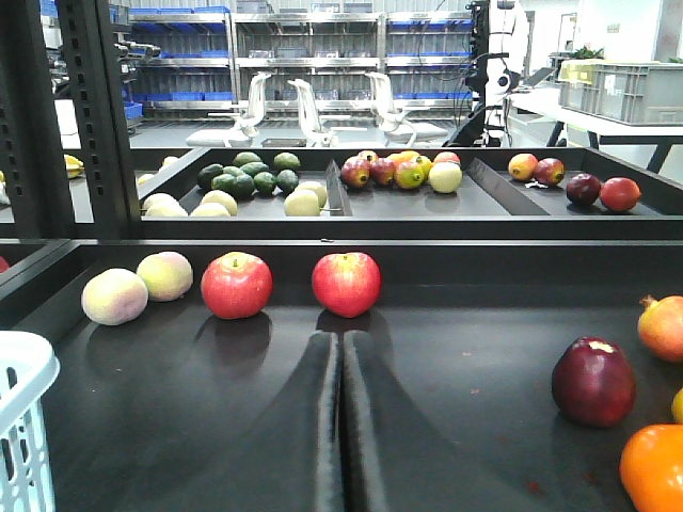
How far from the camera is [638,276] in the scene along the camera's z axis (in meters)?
0.84

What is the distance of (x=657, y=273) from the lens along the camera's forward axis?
0.84 metres

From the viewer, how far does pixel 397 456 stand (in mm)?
71

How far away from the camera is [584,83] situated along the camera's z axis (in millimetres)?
2375

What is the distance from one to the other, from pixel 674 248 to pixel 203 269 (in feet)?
2.42

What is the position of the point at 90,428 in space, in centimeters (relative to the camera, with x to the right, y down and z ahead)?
(-24.8, 18.9, 53.7)

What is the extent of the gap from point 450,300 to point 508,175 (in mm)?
866

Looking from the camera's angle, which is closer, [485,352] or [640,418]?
[640,418]

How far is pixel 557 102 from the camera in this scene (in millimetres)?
2813

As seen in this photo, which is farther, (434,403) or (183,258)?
(183,258)

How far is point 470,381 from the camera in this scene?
1.992ft

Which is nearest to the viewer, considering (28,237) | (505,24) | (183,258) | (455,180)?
(183,258)

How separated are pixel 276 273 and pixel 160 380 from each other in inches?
11.18

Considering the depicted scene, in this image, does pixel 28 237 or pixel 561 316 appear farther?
pixel 28 237

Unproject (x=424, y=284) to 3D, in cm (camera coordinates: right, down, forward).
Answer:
(14.1, 7.3, 86.0)

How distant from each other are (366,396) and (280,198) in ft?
4.11

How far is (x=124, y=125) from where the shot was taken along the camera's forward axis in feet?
2.88

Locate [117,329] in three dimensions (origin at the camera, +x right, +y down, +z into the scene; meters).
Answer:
(-0.298, 0.121, 0.725)

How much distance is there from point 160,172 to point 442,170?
2.316 feet

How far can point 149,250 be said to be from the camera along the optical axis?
0.85 meters

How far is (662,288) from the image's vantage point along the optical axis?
83.4 centimetres

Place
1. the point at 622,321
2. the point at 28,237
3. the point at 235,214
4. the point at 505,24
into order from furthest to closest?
the point at 505,24, the point at 235,214, the point at 28,237, the point at 622,321

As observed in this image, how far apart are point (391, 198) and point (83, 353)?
82.9 cm
